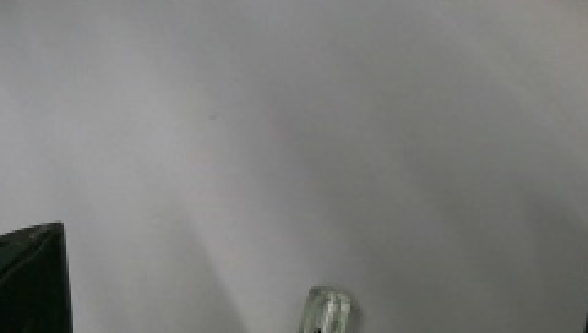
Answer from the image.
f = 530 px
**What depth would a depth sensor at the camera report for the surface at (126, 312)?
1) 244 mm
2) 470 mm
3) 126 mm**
3

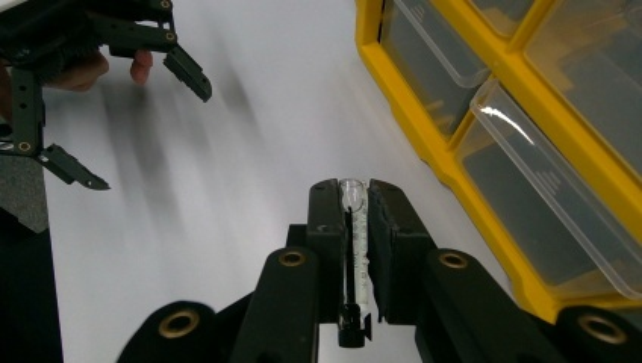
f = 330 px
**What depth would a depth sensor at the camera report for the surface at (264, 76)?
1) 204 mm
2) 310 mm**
2

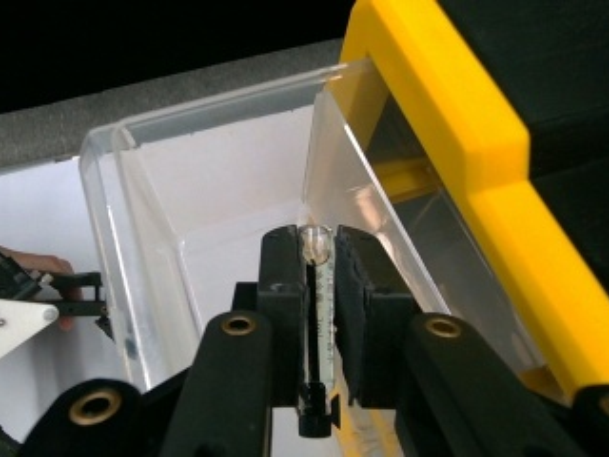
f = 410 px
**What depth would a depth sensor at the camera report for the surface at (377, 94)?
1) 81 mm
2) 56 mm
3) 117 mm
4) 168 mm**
4

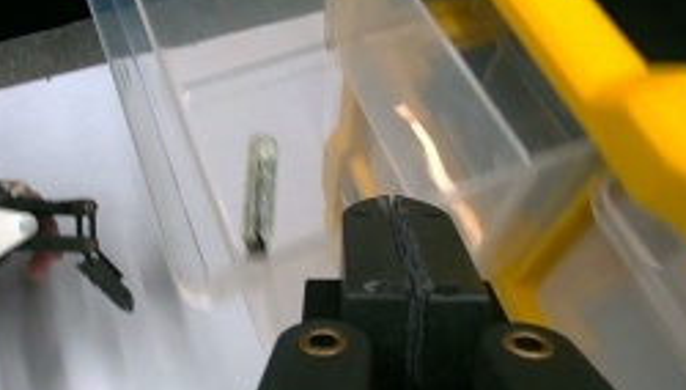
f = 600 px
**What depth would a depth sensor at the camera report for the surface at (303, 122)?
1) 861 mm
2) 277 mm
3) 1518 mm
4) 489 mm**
4

